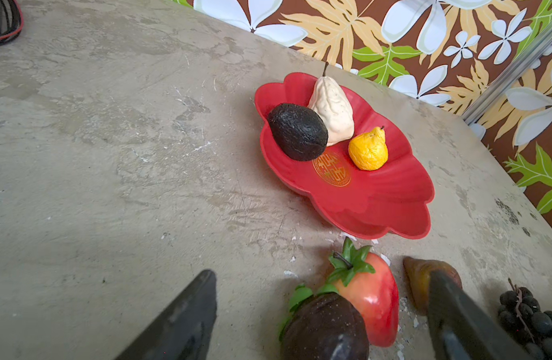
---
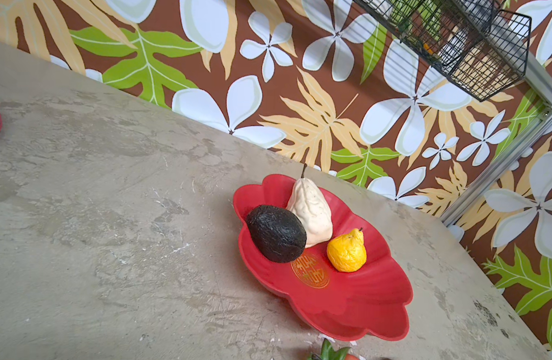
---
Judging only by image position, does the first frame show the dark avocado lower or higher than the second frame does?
Higher
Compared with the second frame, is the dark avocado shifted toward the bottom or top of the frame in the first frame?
Top
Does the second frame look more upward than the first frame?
Yes
